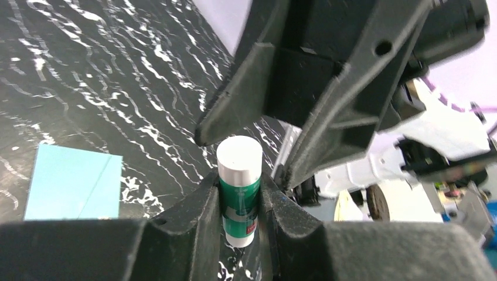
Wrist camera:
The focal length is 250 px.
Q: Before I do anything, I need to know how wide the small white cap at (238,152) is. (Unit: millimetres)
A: Roughly 18 millimetres
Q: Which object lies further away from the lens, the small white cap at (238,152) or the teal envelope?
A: The teal envelope
